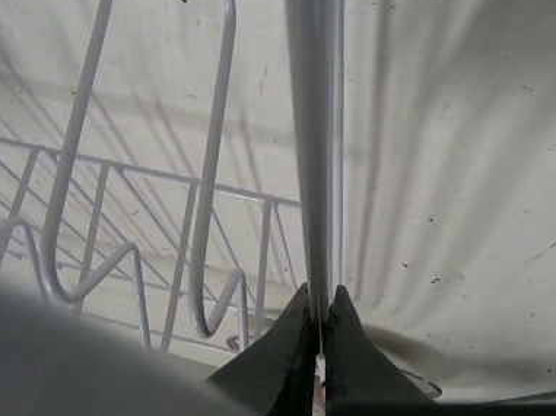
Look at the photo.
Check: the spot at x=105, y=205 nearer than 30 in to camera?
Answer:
yes
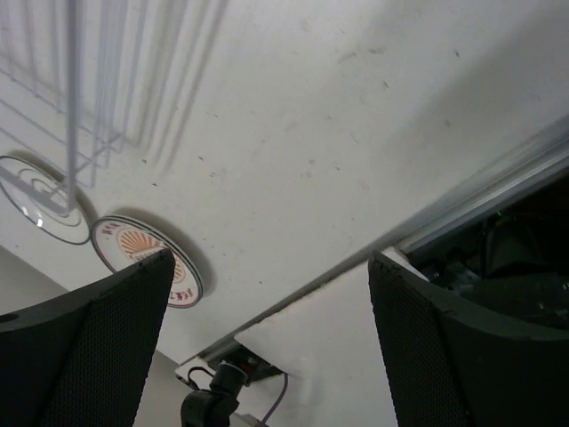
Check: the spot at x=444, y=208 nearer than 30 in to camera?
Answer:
yes
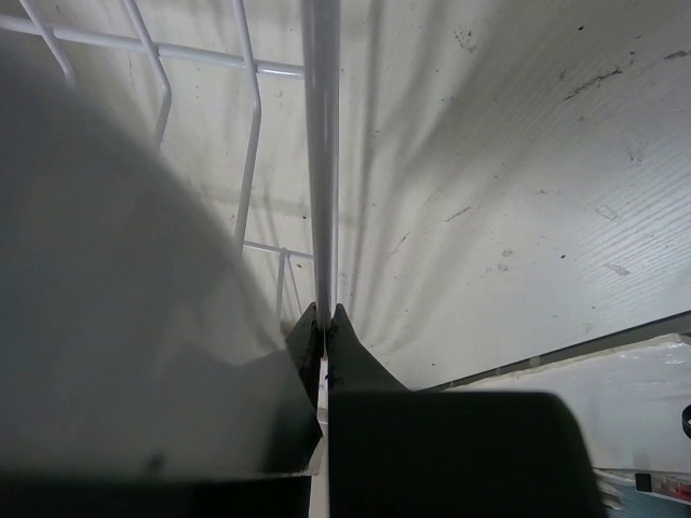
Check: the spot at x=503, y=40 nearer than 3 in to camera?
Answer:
no
